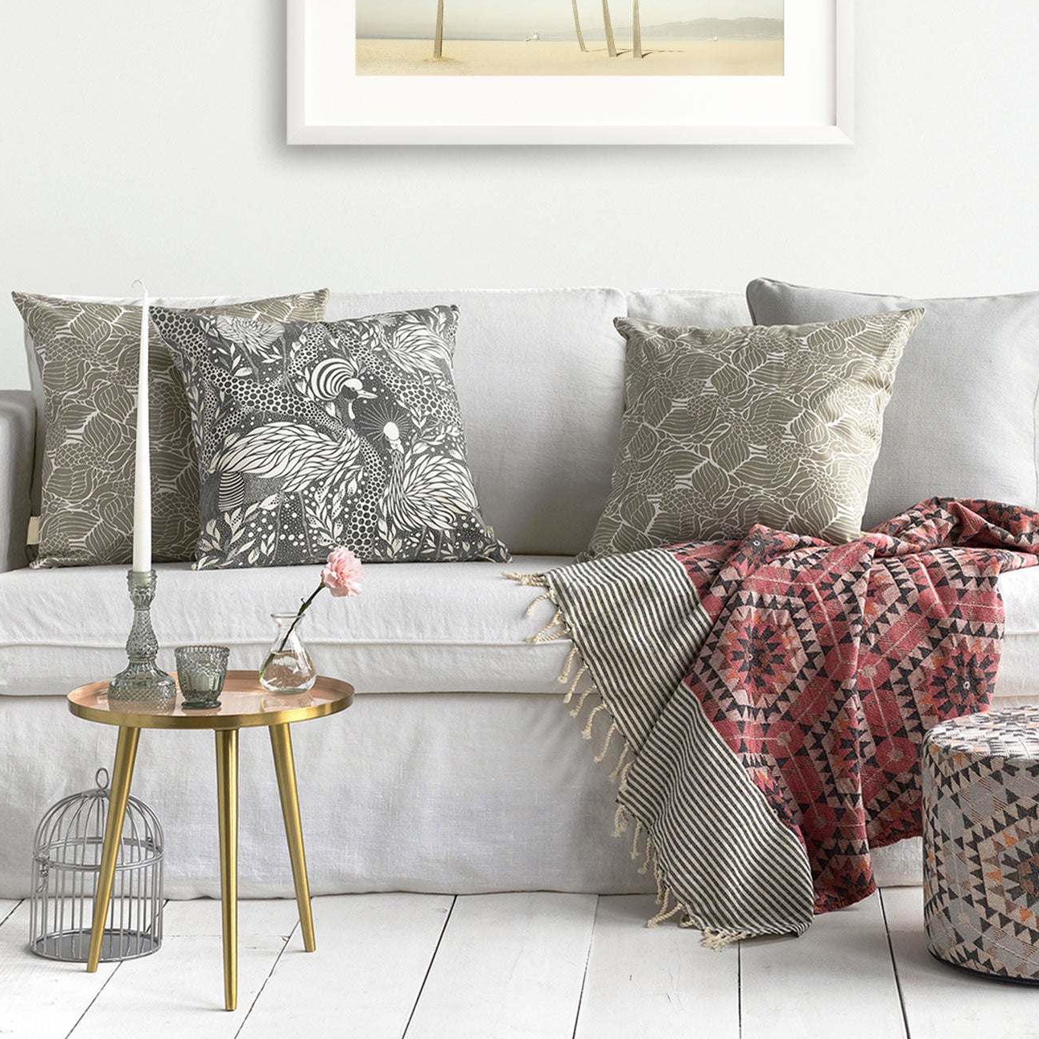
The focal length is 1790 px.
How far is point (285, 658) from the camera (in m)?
2.297
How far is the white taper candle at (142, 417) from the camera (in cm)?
222.7
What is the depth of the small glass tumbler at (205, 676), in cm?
220.7
